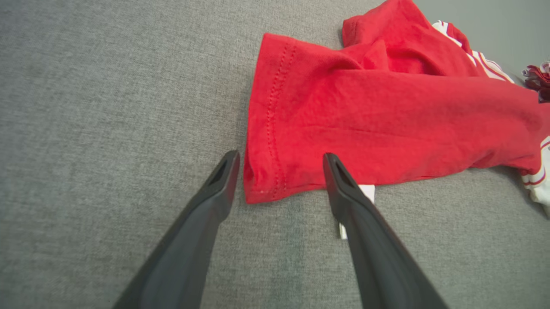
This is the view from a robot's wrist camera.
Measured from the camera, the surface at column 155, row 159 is 106 millimetres away.
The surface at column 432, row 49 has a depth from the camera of 192 millimetres.
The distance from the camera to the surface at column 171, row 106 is 119 millimetres.
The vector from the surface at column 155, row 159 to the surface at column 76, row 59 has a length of 76 millimetres.
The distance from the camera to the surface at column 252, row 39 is 161 millimetres.
